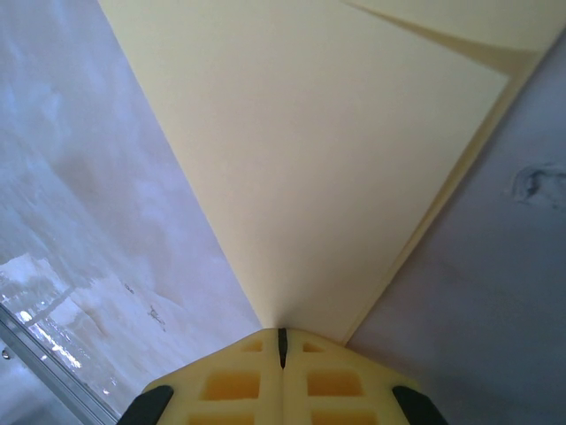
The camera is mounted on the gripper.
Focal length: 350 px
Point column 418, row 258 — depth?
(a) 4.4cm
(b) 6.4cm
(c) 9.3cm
b

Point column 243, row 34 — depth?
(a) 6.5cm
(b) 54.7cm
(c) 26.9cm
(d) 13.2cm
a

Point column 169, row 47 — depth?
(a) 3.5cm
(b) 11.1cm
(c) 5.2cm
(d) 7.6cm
d

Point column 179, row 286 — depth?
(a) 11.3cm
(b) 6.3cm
a

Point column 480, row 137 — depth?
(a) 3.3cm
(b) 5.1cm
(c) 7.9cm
b

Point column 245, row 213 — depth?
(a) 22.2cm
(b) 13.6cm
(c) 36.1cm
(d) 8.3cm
d

